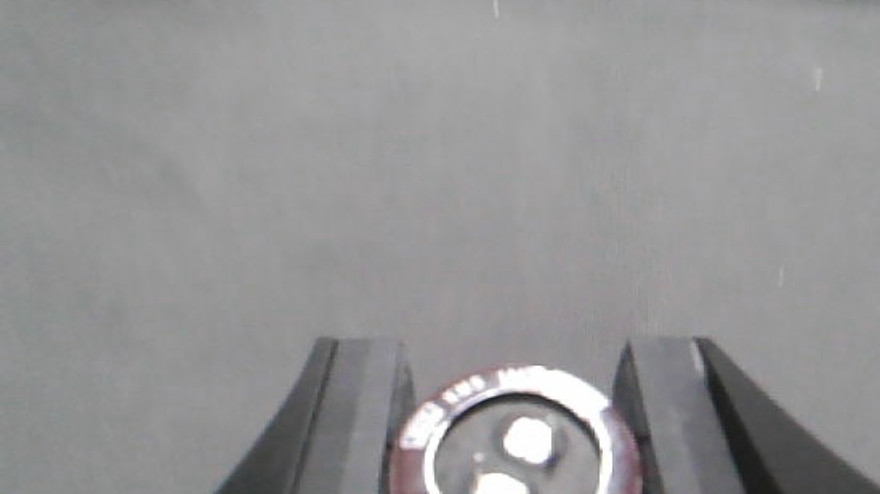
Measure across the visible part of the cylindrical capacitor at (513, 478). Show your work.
Physical size ≈ 2.7 cm
Edges: (390, 478), (640, 478)
Size in pixels = 640 − 390 = 250 px
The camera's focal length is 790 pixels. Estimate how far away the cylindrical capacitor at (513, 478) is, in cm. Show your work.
Depth = focal length × physical size ÷ size in pixels = 790 × 2.7 ÷ 250 = 8.5 cm
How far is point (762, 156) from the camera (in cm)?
65.3
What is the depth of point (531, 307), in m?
0.52
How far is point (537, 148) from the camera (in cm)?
64.2
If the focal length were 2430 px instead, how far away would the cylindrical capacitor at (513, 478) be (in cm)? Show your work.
Depth = focal length × physical size ÷ size in pixels = 2430 × 2.7 ÷ 250 = 26.2 cm
